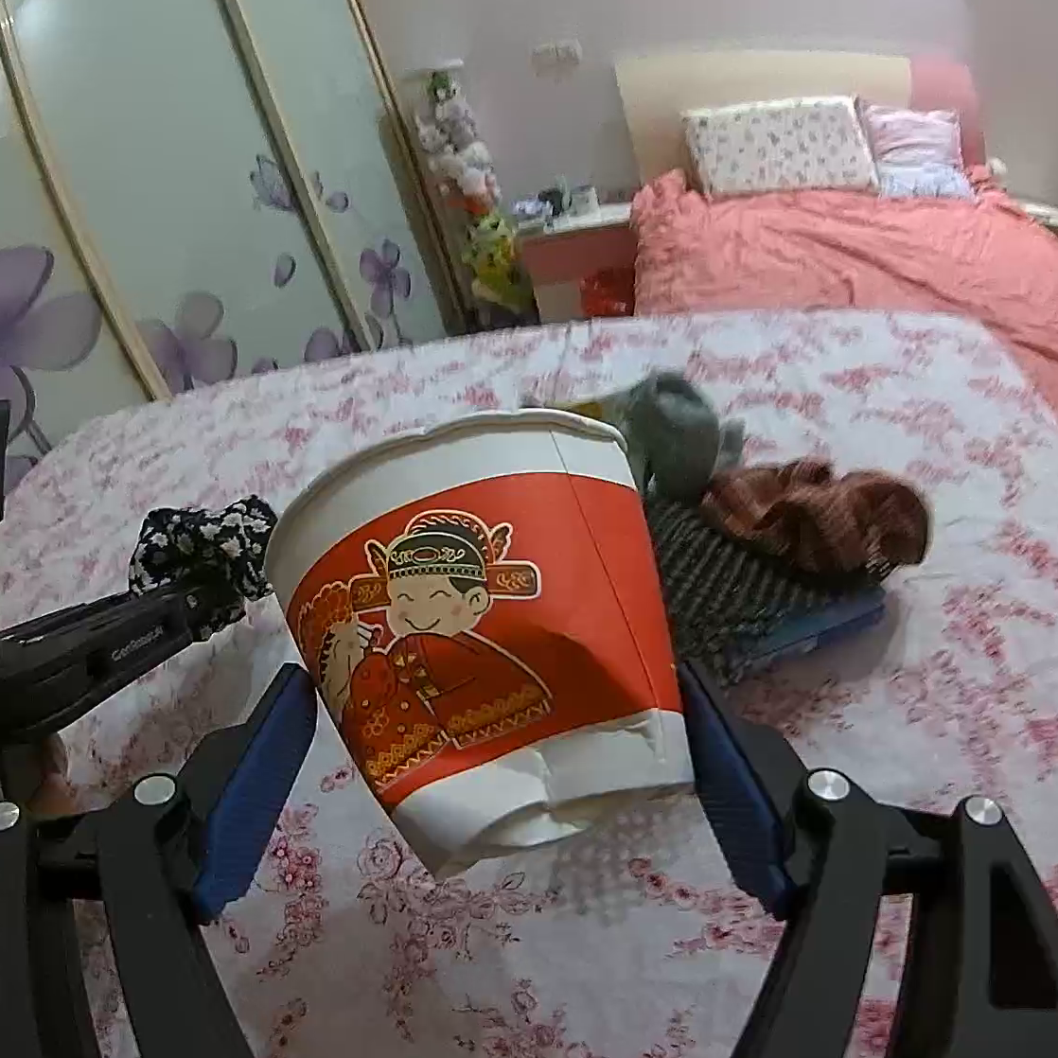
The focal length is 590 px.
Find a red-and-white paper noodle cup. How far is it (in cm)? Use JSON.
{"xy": [485, 624], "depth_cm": 9.6}
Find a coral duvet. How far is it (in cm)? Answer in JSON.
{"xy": [921, 283], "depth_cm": 94.1}
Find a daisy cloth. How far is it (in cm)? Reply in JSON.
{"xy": [203, 539], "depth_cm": 23.2}
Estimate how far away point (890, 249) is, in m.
1.104
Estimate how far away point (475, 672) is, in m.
0.093
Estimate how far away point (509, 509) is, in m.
0.106
